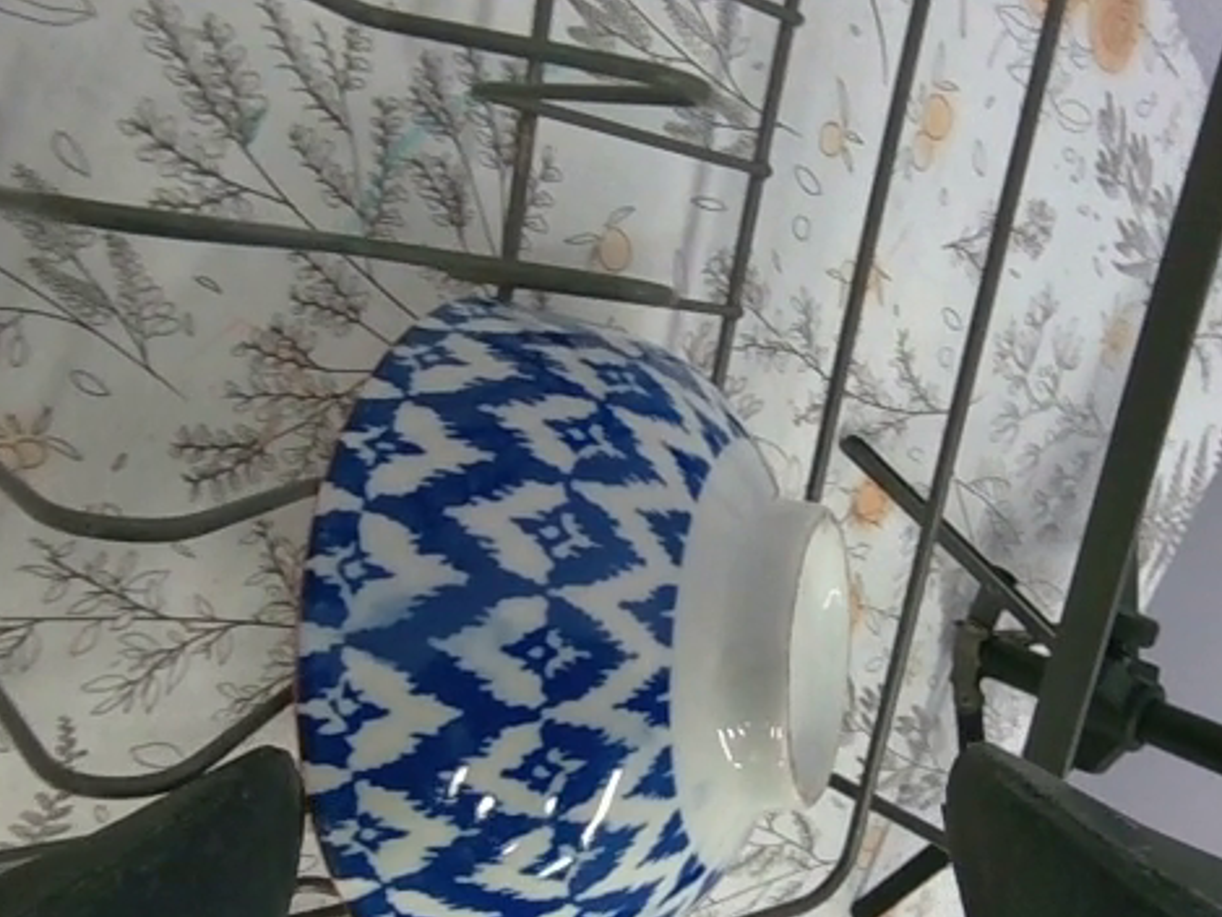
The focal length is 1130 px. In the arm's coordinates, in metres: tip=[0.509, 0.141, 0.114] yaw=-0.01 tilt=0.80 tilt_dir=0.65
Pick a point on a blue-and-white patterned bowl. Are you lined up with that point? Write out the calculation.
Blue-and-white patterned bowl: pixel (574, 639)
Going straight down, the gripper lands at: (616, 760)
Gap right in the picture ≈ -0.002 m
Gap up in the picture ≈ 0.017 m
Picture right, in the arm's axes = (cos(yaw), sin(yaw)) = (cos(-0.01), sin(-0.01)) = (1.000, -0.010)
Picture up, in the arm's axes = (-sin(yaw), cos(yaw)) = (0.010, 1.000)
Move = gap right * picture right + gap up * picture up = -0.002 * (1.000, -0.010) + 0.017 * (0.010, 1.000) = (-0.002, 0.017) m
Target = tip + move = (0.509, 0.141) + (-0.002, 0.017) = (0.507, 0.158) m
Length of the move = sqrt((-0.002)^2 + 0.017^2) = 0.017 m
Lined up (within 0.02 m)? 0.017 < 0.02, so yes
